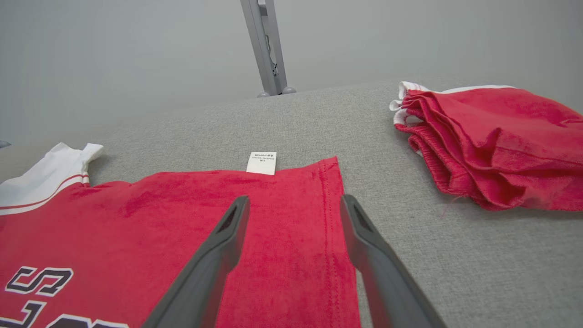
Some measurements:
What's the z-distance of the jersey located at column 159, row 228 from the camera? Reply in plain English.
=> The distance between the camera and the jersey located at column 159, row 228 comes out to 7.4 inches.
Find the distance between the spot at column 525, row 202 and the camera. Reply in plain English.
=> The spot at column 525, row 202 sits 5.3 inches from the camera.
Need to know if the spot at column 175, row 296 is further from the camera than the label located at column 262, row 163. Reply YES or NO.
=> NO
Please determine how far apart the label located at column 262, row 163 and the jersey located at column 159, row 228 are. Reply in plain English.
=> Going straight from the label located at column 262, row 163 to the jersey located at column 159, row 228 covers 4.1 inches.
